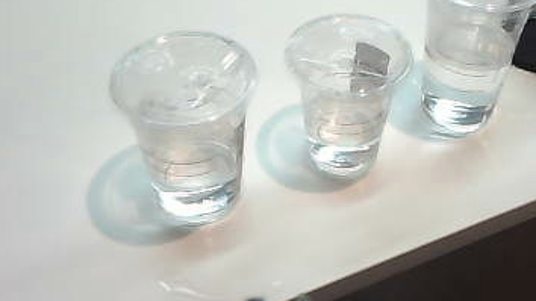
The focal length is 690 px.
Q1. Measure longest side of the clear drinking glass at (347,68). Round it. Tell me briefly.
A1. Around 12 centimeters, longest side.

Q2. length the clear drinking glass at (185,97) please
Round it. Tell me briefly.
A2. That's around 14 centimeters.

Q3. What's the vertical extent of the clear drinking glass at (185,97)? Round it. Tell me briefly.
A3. I'd say 13 centimeters.

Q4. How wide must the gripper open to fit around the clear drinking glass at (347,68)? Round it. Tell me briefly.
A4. 7 centimeters

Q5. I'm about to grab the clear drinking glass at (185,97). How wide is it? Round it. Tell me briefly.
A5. It measures about 8 centimeters.

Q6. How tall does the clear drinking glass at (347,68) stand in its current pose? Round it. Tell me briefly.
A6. It stands 11 centimeters high.

